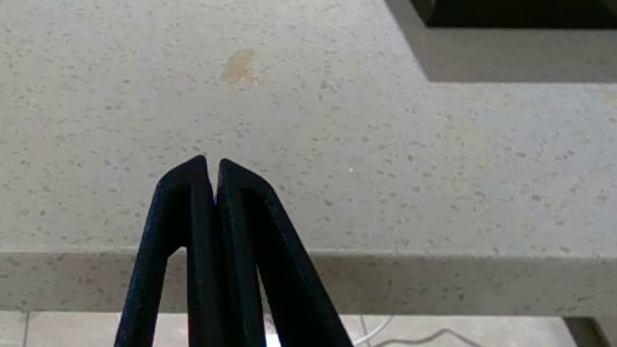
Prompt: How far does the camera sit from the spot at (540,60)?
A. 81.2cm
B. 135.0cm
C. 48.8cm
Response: C. 48.8cm

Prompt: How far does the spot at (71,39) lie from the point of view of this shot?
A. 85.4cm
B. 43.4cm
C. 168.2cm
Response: B. 43.4cm

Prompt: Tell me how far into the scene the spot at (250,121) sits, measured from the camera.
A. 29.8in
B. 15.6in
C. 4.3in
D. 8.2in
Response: B. 15.6in

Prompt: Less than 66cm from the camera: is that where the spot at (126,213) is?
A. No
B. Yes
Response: B. Yes

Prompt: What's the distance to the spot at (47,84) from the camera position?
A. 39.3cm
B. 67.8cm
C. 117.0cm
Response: A. 39.3cm

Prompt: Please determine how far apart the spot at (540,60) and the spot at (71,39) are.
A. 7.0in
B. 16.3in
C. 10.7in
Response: C. 10.7in

